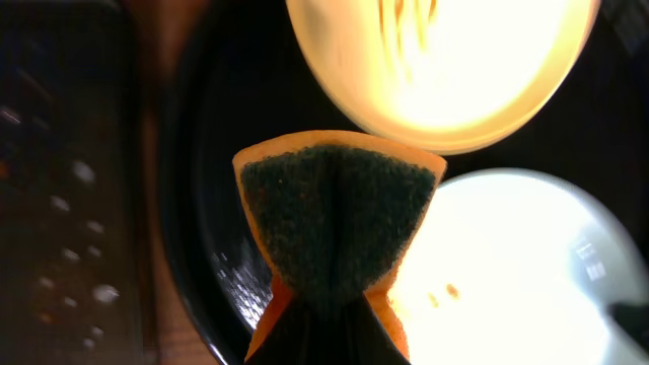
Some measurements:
The dark sponge at (x=339, y=197) measures 43 millimetres across.
Of the yellow plate at (x=440, y=70) and the dark sponge at (x=339, y=197), the one sitting further away is the yellow plate.
